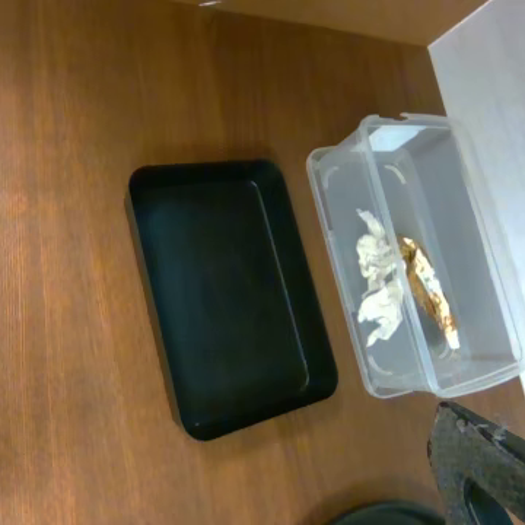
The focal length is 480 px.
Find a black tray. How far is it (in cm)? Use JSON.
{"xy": [244, 344], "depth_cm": 50.9}
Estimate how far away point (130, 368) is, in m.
0.454
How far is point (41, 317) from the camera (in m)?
0.432
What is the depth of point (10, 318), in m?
0.421
